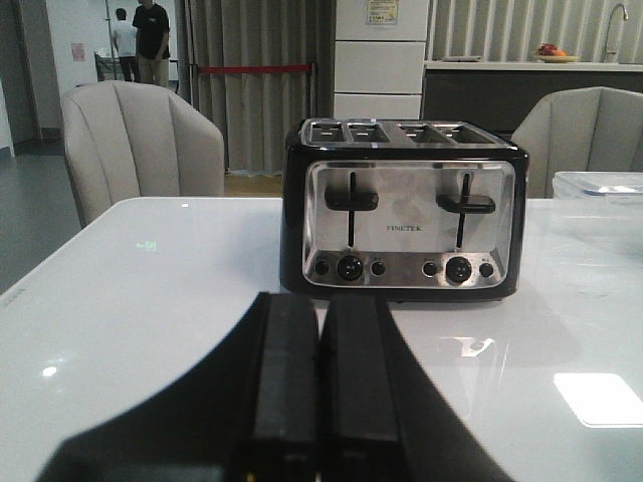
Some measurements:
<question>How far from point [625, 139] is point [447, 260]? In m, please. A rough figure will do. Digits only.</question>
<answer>1.39</answer>
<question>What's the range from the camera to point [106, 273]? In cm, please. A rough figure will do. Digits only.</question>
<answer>61</answer>
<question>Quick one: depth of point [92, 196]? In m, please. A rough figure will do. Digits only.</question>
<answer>1.36</answer>
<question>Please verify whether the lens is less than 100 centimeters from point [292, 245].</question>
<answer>Yes</answer>
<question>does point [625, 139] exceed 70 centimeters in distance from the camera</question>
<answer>Yes</answer>
